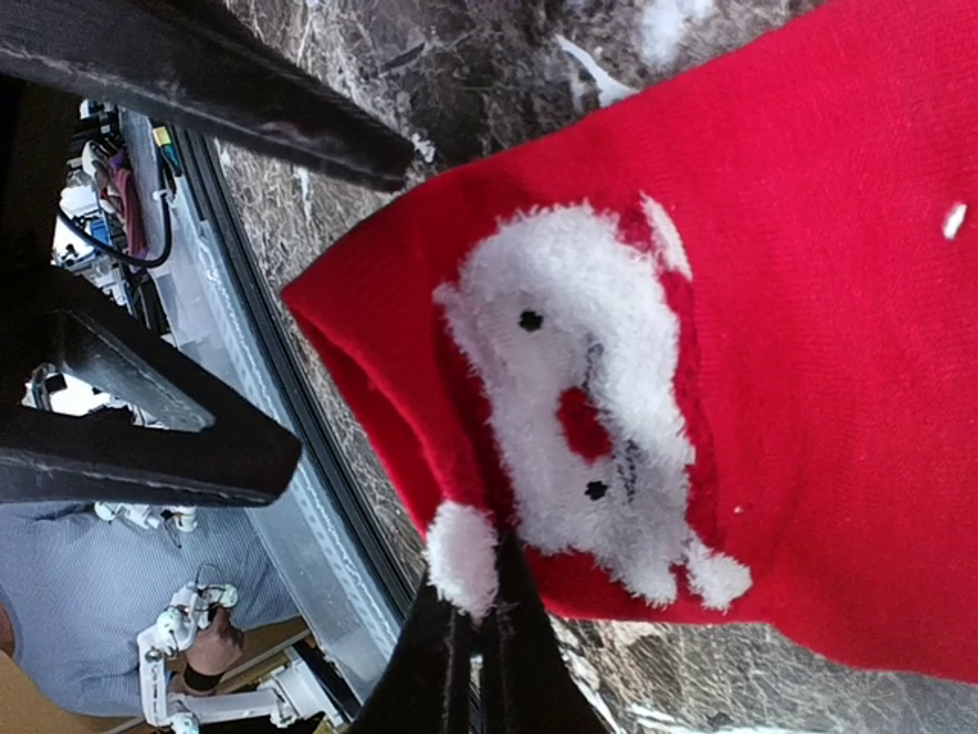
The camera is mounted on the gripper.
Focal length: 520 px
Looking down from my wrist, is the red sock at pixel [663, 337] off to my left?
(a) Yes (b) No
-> (b)
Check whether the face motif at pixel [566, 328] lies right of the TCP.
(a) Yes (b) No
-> (a)
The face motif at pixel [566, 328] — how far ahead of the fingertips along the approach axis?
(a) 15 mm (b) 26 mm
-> (a)
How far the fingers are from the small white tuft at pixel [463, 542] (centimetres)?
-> 1.5 cm
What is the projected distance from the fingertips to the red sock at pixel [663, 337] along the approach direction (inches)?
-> 0.3 in
